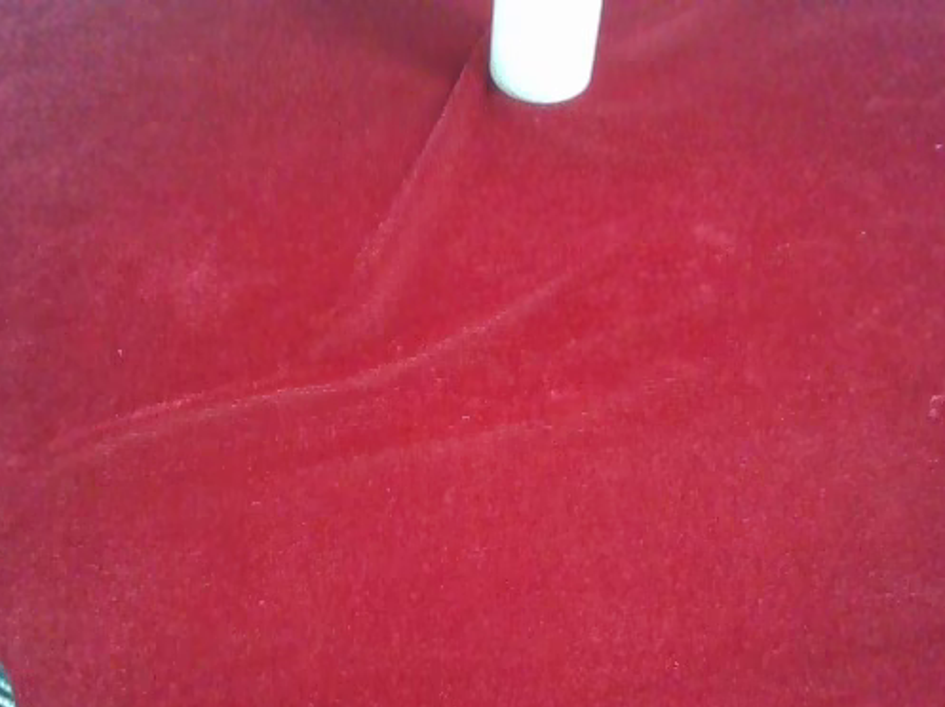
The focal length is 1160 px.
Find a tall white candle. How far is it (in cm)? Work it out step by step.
Pixel: (540, 42)
Opposite edges: (489, 53), (596, 53)
Size in pixels = 596 - 489 = 107 px
True size ~ 4.9 cm
Depth = focal length * true size / size in pixels = 1160 * 4.9 / 107 = 53.1 cm
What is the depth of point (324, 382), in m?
0.449
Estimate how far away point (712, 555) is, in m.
0.411
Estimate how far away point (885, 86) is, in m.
0.560
